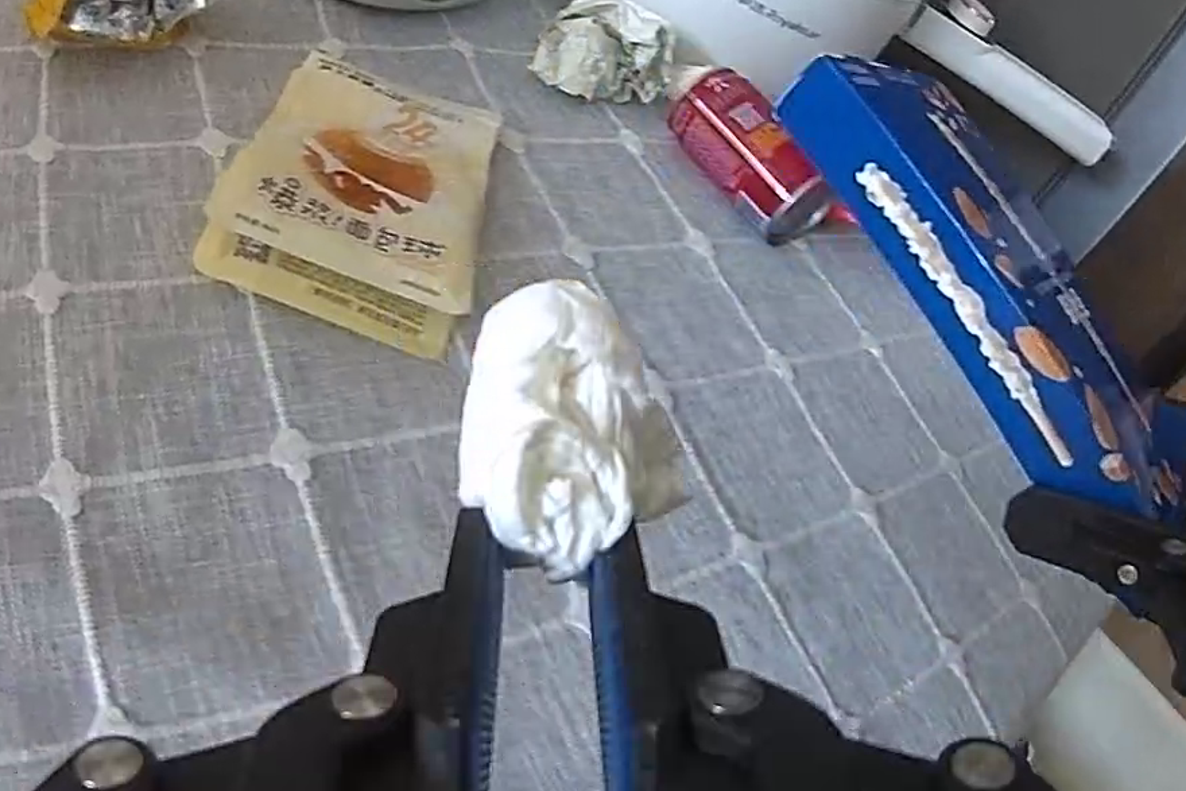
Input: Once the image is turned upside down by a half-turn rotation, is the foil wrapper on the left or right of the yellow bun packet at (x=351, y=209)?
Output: right
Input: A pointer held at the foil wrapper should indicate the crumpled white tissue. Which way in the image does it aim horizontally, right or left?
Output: right
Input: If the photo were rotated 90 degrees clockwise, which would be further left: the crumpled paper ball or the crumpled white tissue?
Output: the crumpled white tissue
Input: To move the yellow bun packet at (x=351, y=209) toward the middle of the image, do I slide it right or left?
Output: right
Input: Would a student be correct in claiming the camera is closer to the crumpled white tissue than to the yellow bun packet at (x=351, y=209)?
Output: yes
